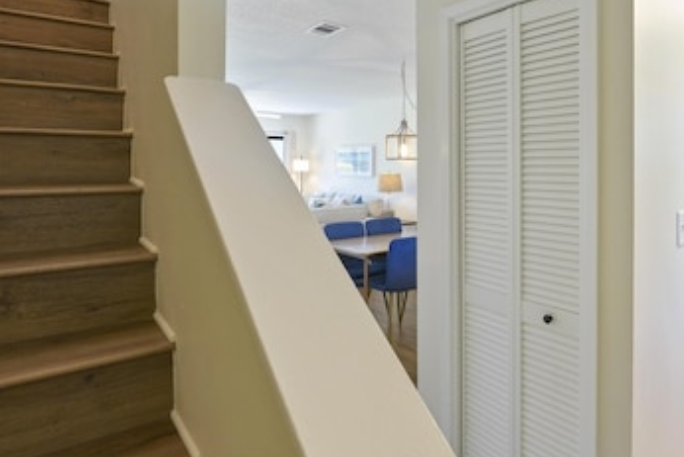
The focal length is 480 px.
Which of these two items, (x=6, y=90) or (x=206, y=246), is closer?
(x=206, y=246)

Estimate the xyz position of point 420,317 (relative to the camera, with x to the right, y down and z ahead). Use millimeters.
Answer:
(393, 405, 2297)

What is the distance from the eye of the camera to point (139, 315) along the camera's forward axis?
151 cm

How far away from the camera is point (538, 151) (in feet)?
5.27

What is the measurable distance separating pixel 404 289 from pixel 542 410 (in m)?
2.40

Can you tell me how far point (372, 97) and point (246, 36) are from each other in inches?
157

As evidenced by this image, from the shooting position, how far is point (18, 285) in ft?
4.53

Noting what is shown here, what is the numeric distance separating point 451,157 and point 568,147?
1.80ft

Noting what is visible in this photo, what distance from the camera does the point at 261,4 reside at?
3.00 m

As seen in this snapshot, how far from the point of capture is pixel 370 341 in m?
0.78

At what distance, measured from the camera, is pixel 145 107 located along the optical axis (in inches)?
64.0

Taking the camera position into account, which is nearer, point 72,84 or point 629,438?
point 629,438

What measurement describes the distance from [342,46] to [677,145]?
313cm

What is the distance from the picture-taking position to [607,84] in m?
1.29

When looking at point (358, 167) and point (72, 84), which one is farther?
point (358, 167)

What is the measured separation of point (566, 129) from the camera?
4.91ft

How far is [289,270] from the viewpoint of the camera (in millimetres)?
865

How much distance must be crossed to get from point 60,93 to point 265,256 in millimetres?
1411

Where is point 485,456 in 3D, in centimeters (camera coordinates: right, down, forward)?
(61, 92, 204)

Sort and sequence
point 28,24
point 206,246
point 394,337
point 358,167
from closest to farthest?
point 206,246
point 28,24
point 394,337
point 358,167

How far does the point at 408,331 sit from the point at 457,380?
2396 mm

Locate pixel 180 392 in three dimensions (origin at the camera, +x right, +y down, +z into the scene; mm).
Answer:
(-371, 385, 1321)

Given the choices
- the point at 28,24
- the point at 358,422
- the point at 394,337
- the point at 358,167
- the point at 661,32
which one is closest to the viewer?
the point at 358,422
